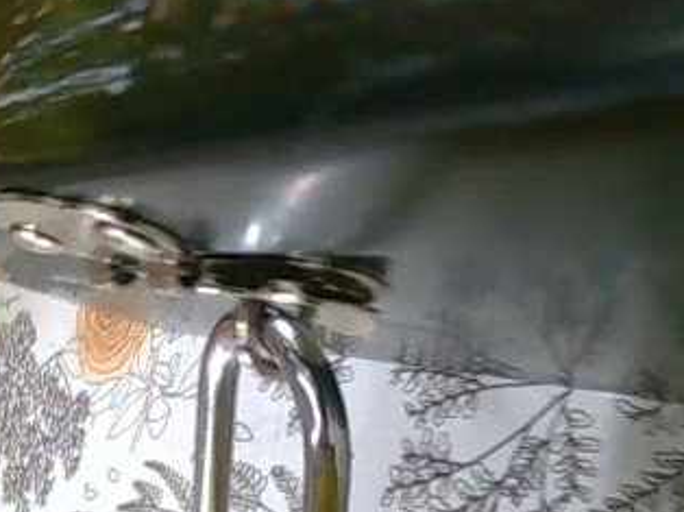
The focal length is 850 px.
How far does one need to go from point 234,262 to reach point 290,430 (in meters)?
0.075

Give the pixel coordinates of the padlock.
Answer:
(214, 491)

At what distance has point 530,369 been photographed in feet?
0.374

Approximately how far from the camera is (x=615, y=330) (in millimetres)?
82

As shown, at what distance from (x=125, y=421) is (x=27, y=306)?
0.262 feet

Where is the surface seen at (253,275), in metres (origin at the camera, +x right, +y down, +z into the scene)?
(-0.009, 0.002, 0.090)

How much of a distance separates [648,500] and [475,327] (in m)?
0.035

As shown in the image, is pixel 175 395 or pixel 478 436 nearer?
pixel 478 436

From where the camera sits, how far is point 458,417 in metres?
0.133

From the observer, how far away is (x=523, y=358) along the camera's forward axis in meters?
0.108

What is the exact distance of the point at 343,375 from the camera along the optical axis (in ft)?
0.502

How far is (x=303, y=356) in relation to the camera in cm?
9.0

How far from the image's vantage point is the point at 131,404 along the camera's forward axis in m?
0.200

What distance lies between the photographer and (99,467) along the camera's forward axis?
202 millimetres

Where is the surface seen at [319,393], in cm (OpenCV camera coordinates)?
(-0.2, 1.5, 8.9)

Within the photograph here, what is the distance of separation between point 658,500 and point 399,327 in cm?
3.9
